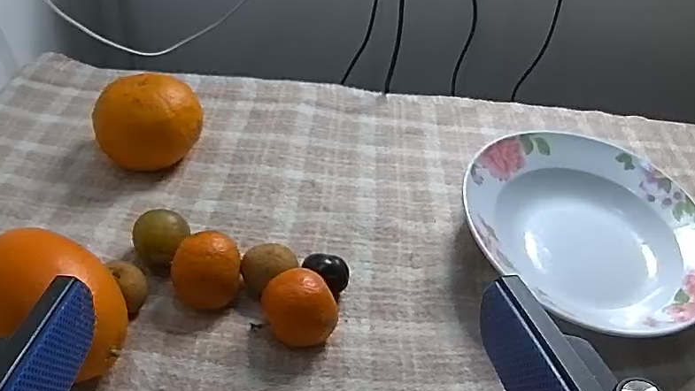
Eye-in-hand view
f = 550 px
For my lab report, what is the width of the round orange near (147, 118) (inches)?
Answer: 3 inches
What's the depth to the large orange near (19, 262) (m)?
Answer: 0.20 meters
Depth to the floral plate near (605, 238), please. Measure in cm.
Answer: 30 centimeters
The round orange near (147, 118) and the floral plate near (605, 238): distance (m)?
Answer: 0.30 meters
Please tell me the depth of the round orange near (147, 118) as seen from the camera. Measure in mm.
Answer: 329 millimeters
